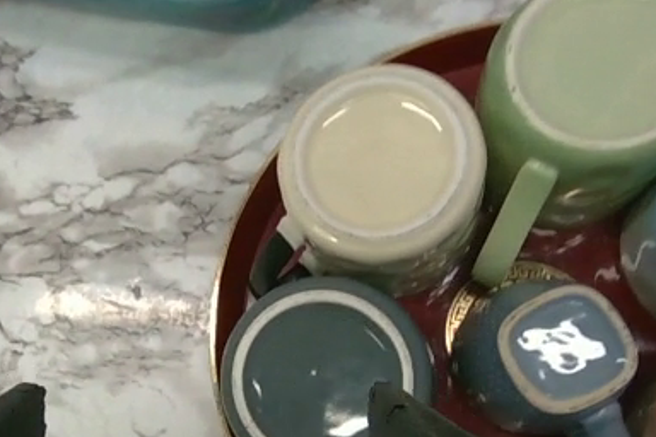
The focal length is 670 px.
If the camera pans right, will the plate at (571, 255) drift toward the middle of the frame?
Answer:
Yes.
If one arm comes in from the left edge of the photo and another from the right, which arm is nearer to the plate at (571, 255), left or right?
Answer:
Right.
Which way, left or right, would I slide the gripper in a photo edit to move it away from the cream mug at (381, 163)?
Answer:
Left.
